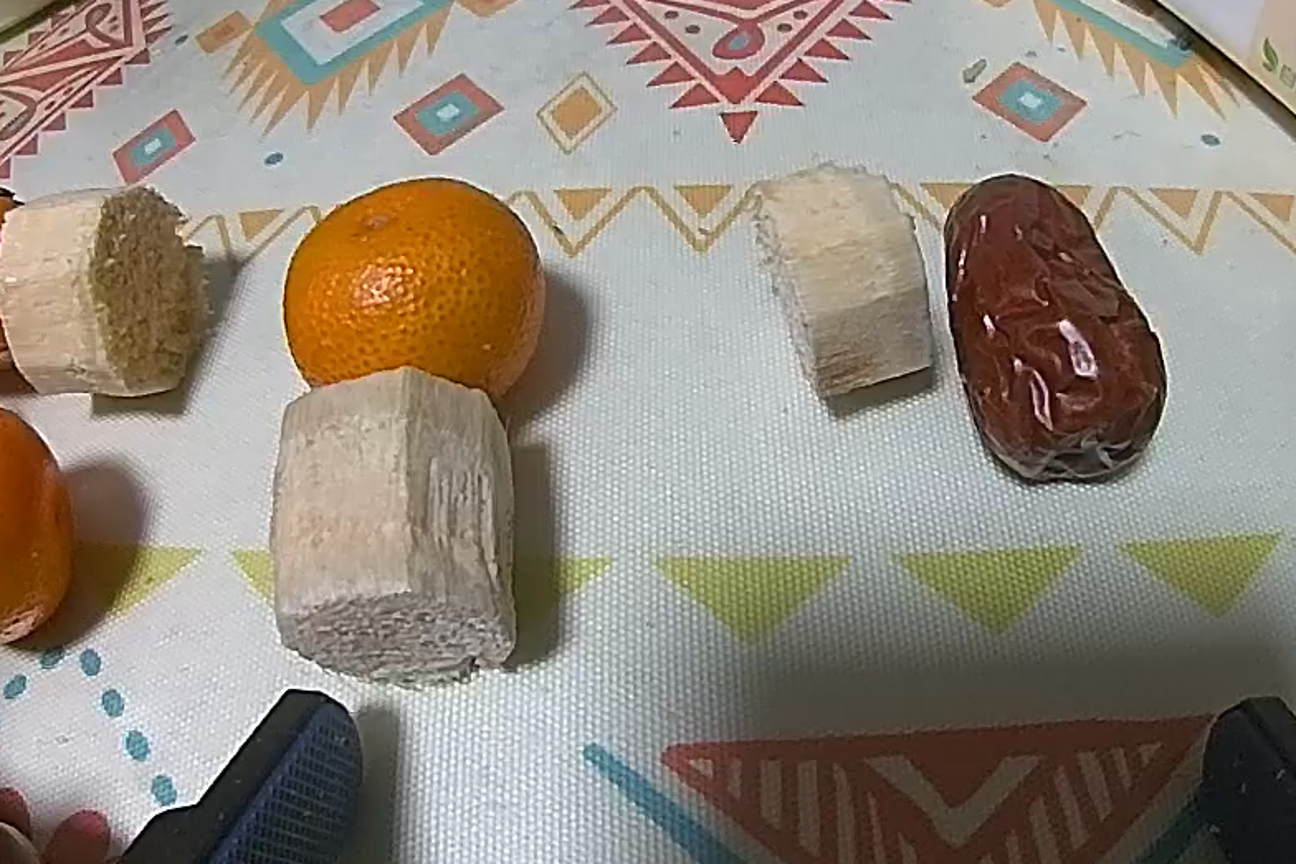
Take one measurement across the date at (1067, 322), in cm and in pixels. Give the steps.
Physical size: about 2.4 cm
Edges: (956, 350), (1135, 305)
Size in pixels = sqrt((1135 - 956)^2 + (350 - 305)^2) = 185 px
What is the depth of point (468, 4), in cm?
21.1
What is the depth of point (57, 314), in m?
0.124
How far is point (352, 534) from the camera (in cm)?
10.0
